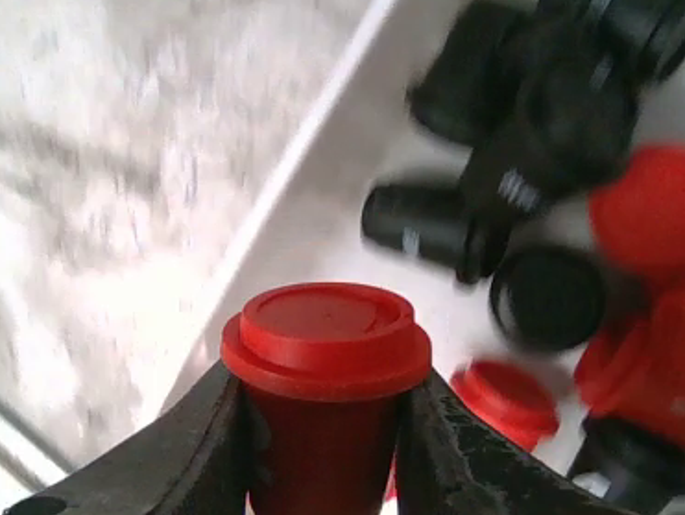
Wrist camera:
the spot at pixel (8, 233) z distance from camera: 30.8 centimetres
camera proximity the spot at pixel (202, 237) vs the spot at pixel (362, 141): The spot at pixel (362, 141)
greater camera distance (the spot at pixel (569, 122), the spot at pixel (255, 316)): The spot at pixel (569, 122)
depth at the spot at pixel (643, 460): 20.8 centimetres
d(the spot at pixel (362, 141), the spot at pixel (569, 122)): 7.4 centimetres
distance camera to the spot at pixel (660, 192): 19.8 centimetres
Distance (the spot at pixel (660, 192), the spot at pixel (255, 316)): 12.8 centimetres
